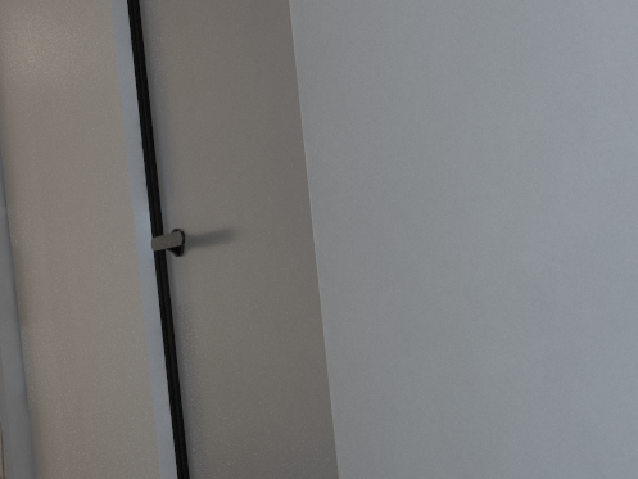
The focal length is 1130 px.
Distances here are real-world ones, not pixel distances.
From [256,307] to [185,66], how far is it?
1.75 feet

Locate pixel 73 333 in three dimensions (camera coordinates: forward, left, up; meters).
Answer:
(2.90, 0.63, -0.24)

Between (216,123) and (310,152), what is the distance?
0.83 metres

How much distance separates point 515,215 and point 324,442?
3.05ft

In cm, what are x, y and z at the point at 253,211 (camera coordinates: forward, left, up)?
(206, 12, 5)

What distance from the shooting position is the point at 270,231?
2.00 meters

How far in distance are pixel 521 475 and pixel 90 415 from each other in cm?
194

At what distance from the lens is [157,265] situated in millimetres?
2447

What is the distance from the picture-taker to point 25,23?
3068 mm

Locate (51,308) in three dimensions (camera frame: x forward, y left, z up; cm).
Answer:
(306, 72, -19)

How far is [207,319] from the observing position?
227cm

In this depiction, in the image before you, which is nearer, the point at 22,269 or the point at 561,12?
the point at 561,12

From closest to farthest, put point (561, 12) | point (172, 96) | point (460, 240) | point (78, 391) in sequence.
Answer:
point (561, 12)
point (460, 240)
point (172, 96)
point (78, 391)

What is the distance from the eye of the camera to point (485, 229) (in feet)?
3.56

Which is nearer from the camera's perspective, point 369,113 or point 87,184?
point 369,113

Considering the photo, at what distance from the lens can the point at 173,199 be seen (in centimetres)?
238

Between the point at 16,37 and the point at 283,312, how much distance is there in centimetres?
156

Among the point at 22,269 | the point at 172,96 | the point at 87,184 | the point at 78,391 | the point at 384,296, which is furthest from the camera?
the point at 22,269

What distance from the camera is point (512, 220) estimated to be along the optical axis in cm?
105

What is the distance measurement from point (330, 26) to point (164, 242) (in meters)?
1.06

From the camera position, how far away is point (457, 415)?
1142 millimetres

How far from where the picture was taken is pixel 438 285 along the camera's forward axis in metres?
1.16

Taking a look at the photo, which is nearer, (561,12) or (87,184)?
(561,12)
